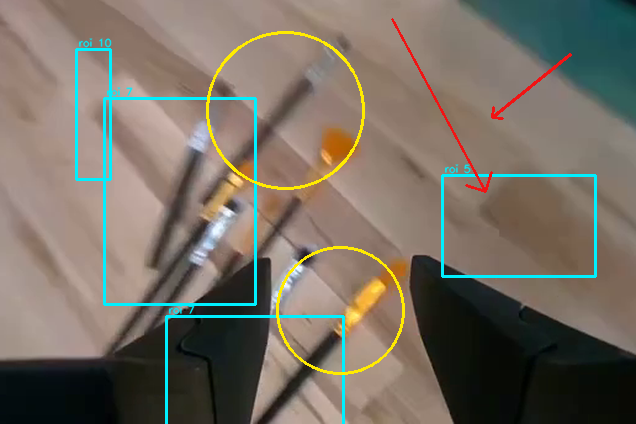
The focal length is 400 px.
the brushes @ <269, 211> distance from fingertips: 0.14 m
